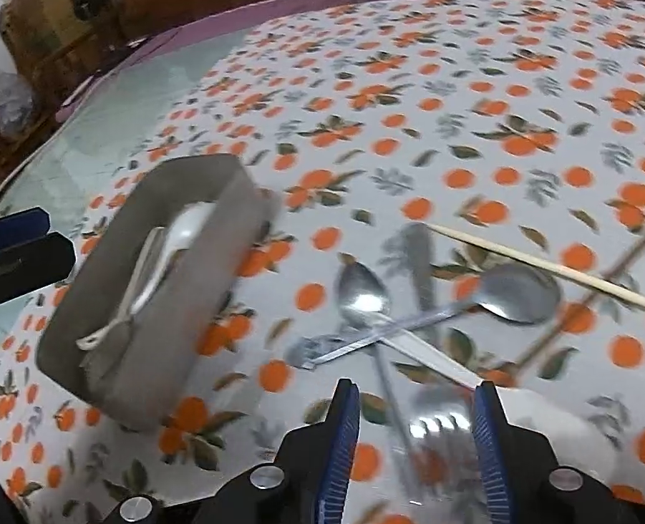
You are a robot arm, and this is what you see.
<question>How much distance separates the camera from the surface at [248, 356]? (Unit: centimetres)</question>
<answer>27.6 centimetres</answer>
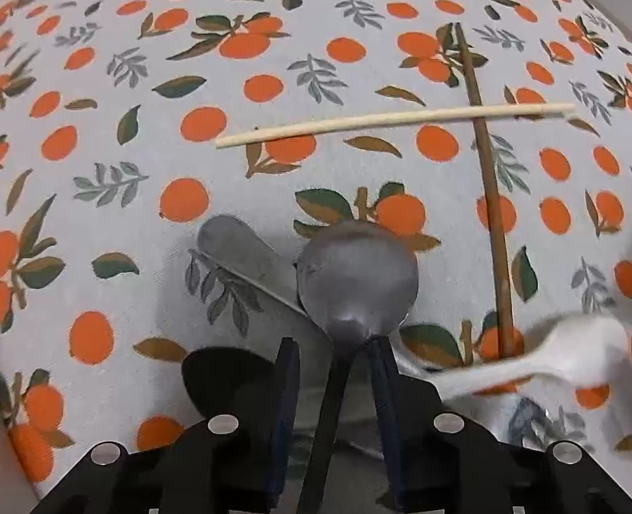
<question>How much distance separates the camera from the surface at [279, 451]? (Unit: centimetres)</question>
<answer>7.5 centimetres</answer>
